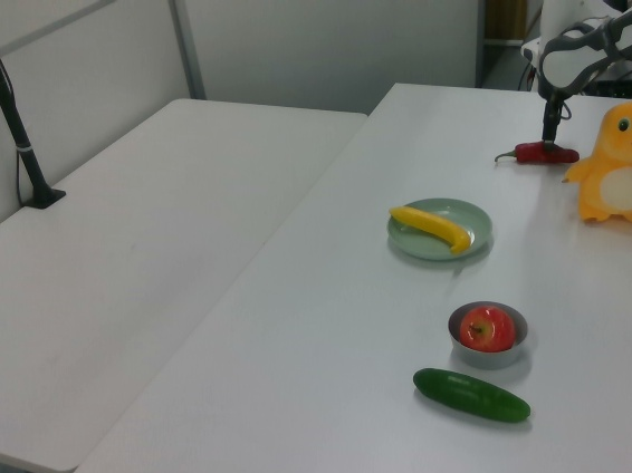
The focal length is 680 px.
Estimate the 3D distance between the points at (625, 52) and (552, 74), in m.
0.142
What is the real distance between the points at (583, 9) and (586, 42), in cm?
12.3
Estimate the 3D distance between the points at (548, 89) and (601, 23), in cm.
19.5
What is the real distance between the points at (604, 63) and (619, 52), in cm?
3.3
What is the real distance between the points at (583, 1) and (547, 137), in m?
0.292
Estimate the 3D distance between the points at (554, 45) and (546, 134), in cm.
26.1
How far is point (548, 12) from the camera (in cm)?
125.6
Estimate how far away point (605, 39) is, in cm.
111.0
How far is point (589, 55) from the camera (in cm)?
114.6
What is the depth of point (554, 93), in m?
1.380
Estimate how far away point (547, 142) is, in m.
1.458
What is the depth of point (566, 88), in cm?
121.9
